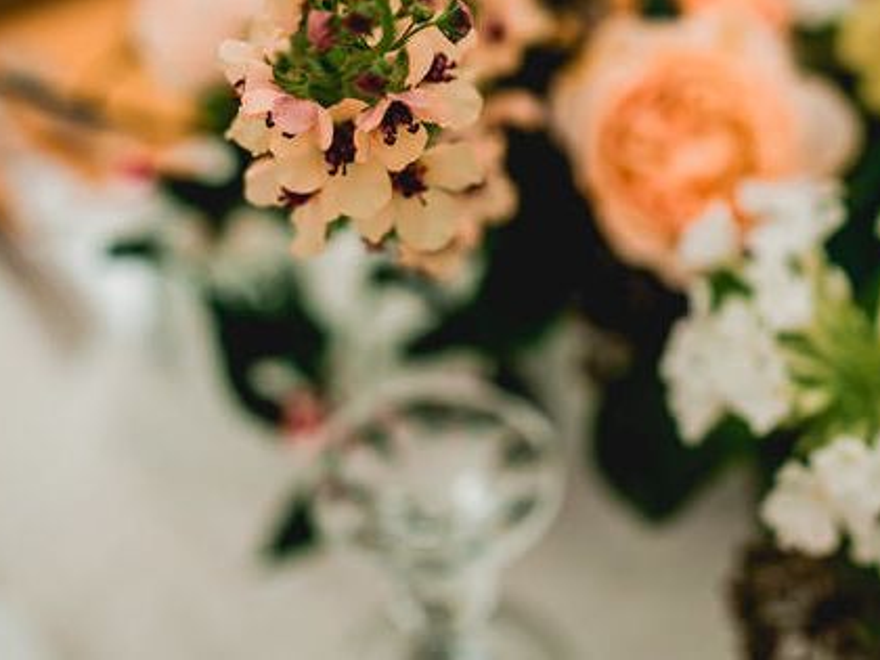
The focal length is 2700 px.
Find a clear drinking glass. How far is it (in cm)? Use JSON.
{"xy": [443, 512], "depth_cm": 73.6}
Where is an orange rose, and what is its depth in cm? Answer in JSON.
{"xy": [690, 124], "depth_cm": 69.3}
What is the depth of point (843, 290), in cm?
66.9
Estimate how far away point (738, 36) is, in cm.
71.8
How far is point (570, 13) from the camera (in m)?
0.784
